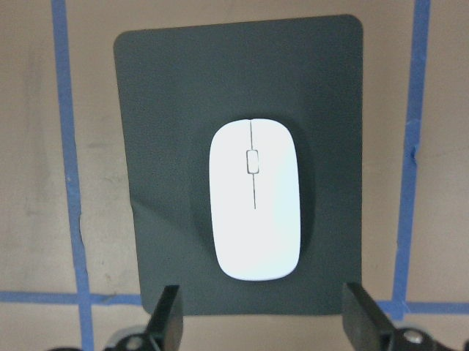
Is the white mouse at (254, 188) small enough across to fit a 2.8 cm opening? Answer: No
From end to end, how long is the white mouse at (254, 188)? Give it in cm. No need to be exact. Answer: 11 cm
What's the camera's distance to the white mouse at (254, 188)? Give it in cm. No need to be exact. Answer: 22 cm
